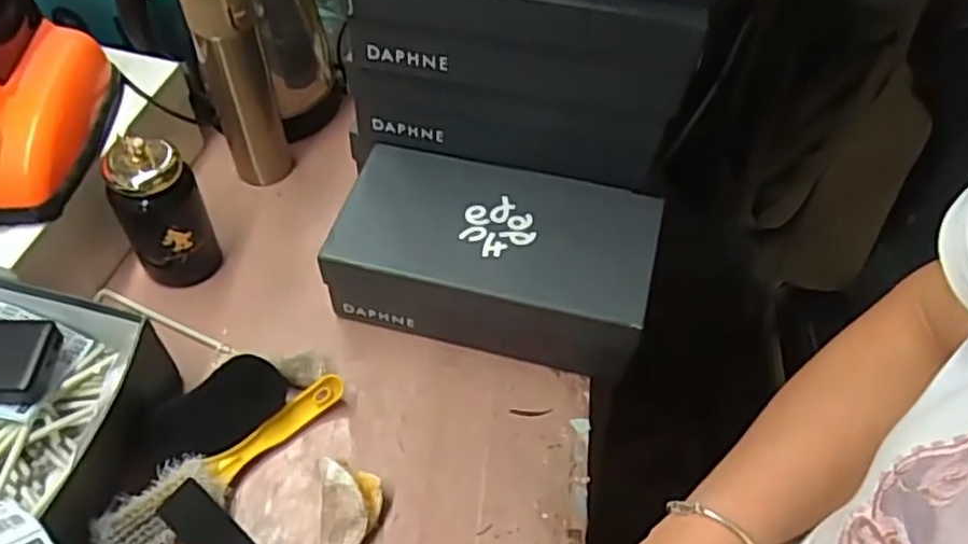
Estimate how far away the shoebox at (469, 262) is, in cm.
72.3
